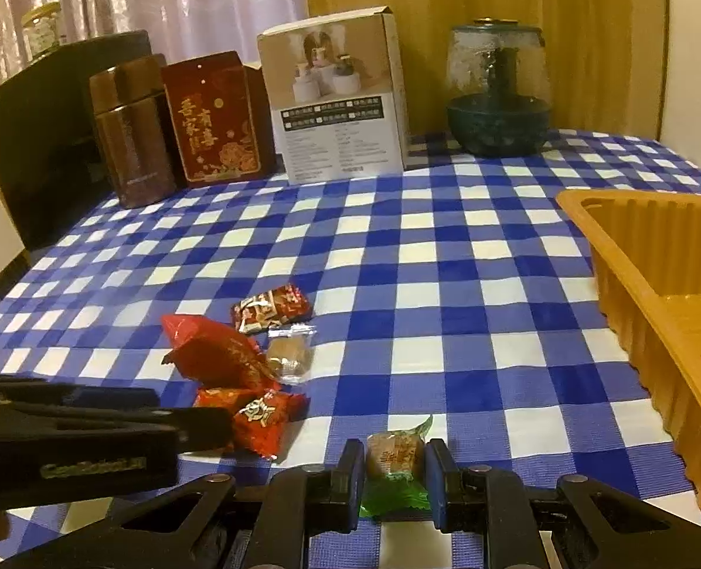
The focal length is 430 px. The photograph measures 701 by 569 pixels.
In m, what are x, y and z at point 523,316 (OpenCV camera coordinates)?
(0.102, 0.017, 0.245)

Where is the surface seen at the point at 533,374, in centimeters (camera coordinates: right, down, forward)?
(9.3, 4.4, 20.6)

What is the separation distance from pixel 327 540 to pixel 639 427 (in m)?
0.151

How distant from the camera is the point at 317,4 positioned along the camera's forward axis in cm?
49.2

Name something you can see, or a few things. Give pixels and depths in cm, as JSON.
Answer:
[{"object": "orange tray", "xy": [647, 291], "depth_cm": 14.7}, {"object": "green-wrapped snack", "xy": [395, 458], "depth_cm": 12.5}, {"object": "dark cabinet", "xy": [43, 139], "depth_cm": 66.6}]

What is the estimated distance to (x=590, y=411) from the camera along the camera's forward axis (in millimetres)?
179

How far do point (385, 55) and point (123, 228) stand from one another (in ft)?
1.160

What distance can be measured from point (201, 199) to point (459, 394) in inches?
16.23

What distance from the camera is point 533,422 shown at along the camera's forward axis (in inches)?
7.14

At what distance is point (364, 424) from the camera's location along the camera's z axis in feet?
0.652

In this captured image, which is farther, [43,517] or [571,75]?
[571,75]

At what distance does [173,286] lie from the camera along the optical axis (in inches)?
13.49

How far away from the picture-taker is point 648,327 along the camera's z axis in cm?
15.6

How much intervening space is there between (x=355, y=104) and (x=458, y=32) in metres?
0.147

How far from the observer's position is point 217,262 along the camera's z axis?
0.365 metres

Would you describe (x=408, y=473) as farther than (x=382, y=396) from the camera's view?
No

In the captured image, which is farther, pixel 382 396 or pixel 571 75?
pixel 571 75

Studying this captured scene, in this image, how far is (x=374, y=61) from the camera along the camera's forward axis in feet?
1.328
